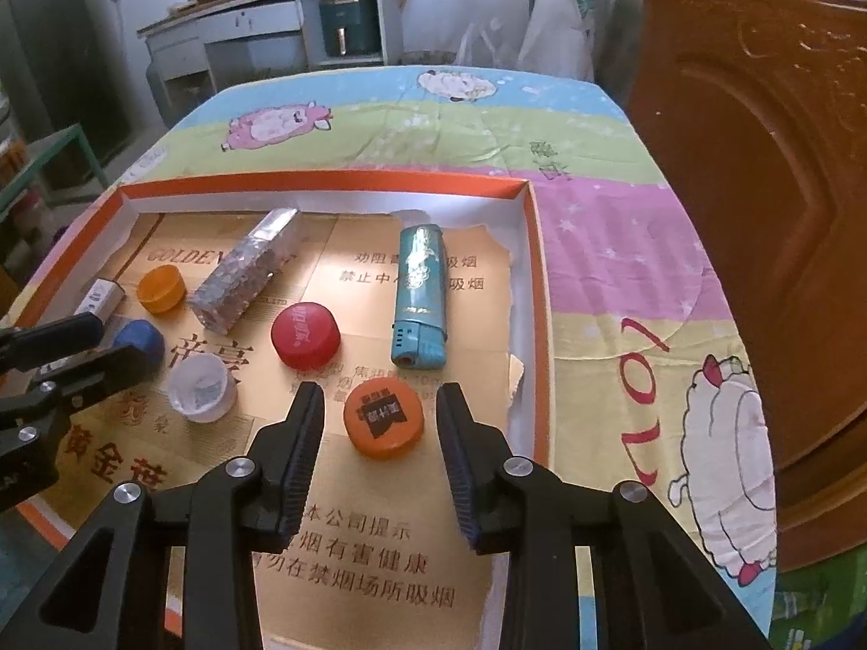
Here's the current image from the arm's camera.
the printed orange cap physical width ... 29 millimeters
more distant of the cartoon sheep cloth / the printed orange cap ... The cartoon sheep cloth
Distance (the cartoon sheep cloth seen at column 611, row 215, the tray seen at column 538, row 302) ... 125 millimeters
